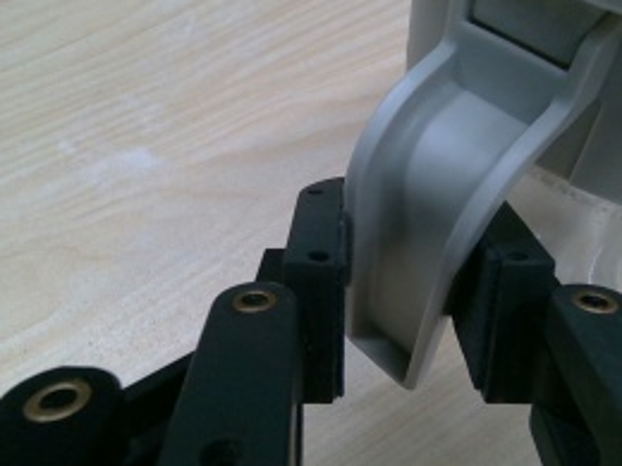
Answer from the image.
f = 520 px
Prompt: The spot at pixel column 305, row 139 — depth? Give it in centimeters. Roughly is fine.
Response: Approx. 19cm.

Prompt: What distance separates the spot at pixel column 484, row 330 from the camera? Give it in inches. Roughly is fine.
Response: Approx. 3in.

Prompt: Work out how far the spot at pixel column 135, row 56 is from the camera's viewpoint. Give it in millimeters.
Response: Approx. 228mm.

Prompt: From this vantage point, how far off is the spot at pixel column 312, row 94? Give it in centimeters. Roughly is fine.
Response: Approx. 21cm.

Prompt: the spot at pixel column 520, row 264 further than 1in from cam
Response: Yes.

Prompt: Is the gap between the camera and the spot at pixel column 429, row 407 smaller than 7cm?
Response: No.

